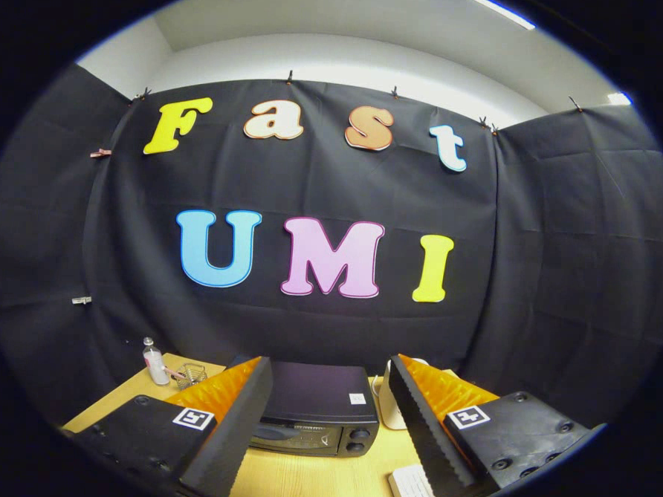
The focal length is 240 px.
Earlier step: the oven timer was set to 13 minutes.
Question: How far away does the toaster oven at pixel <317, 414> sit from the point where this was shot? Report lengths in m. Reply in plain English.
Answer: That's 0.322 metres.

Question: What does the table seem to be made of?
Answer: Light-coloured wood

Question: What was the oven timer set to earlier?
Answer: 13 minutes

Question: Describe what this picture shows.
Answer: A fisheye view from a gripper shows its two orange and black jaws over a light wooden table with a dark toaster oven and a bottle, in front of a black cloth with colourful letters spelling "Fast UMI".

